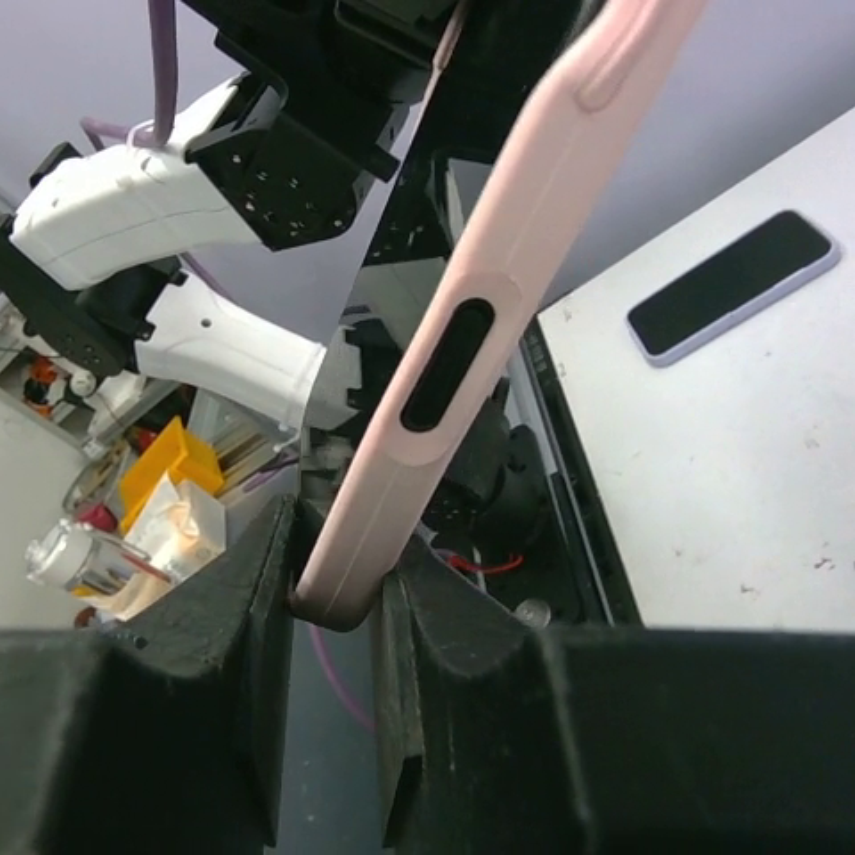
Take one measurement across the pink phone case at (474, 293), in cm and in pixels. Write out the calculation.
Real span ≈ 1.1 cm
Endpoints: (444, 276), (528, 323)
Span in the image = √((528 − 444)² + (323 − 276)²) = 96 px
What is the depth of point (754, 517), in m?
0.435
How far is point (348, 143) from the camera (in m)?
0.252
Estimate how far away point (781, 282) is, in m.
0.508
